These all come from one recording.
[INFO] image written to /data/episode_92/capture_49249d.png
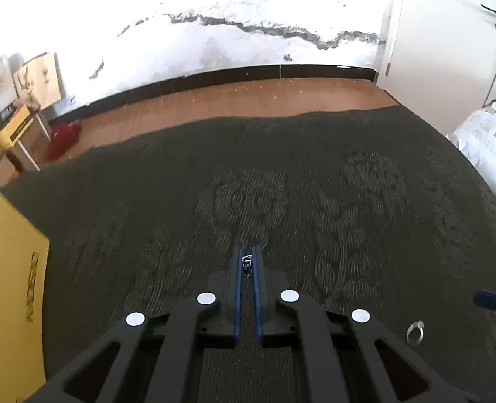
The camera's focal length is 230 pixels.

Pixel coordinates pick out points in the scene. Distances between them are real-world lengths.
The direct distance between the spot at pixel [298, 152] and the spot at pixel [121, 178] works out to 21.5 cm.
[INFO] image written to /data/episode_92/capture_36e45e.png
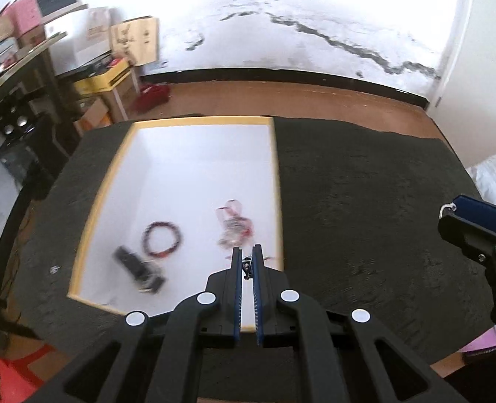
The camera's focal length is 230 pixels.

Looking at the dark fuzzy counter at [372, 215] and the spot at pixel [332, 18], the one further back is the spot at pixel [332, 18].
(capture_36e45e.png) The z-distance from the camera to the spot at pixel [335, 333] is 6.5 cm.
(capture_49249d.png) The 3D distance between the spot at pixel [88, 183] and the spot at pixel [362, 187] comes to 33.2 cm.
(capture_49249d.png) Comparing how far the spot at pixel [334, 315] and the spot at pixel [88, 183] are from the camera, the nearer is the spot at pixel [334, 315].
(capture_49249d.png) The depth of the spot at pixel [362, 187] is 22.8 cm.
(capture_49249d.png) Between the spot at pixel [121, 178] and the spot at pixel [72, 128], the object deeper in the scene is the spot at pixel [72, 128].
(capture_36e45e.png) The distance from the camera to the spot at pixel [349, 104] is 137.7 cm.
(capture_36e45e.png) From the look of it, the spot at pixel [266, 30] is 117.2 cm from the camera.
